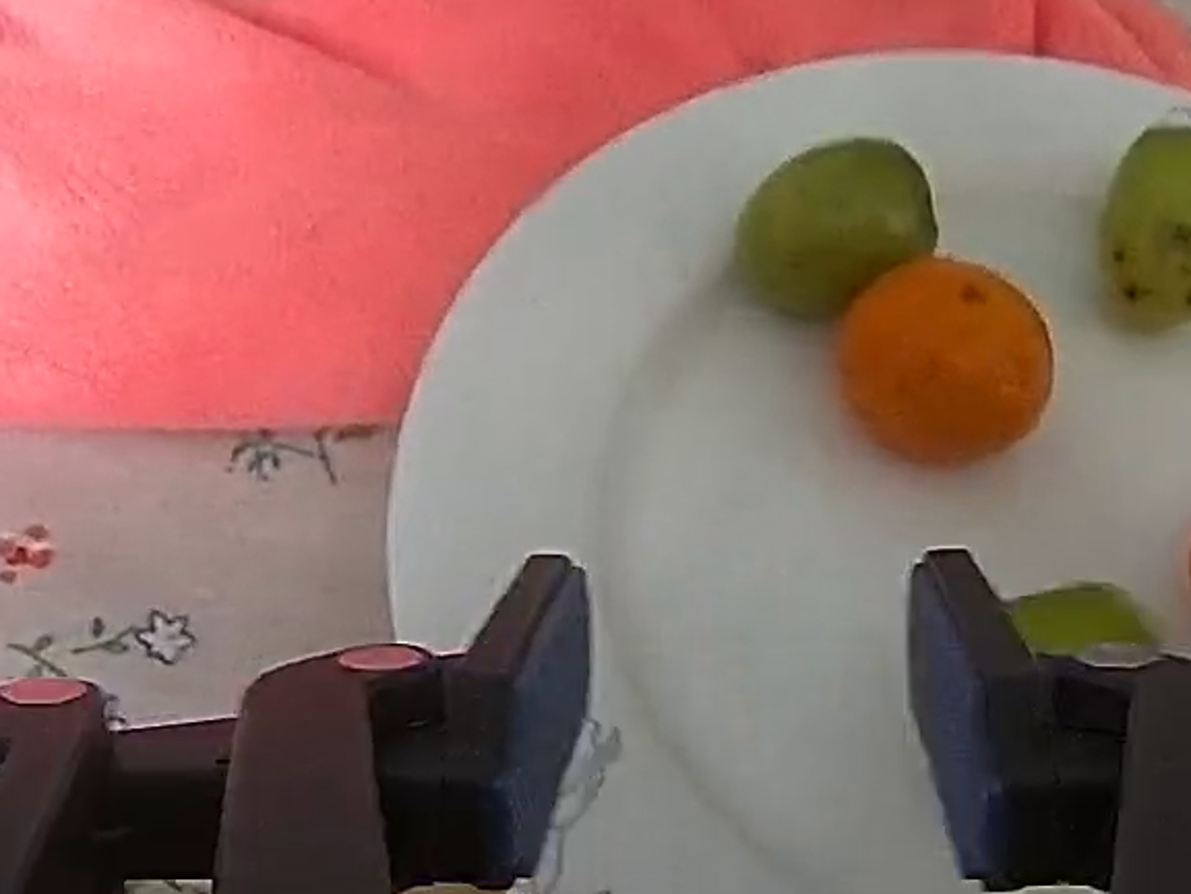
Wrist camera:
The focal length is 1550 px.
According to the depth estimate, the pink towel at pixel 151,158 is 25.4 cm from the camera.
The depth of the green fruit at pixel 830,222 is 25.6 cm.
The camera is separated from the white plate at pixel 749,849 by 20.0 cm.
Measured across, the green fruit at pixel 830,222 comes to 2.4 cm.
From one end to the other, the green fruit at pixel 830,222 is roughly 3.6 cm.
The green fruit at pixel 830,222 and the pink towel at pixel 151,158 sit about 11.8 cm from each other.
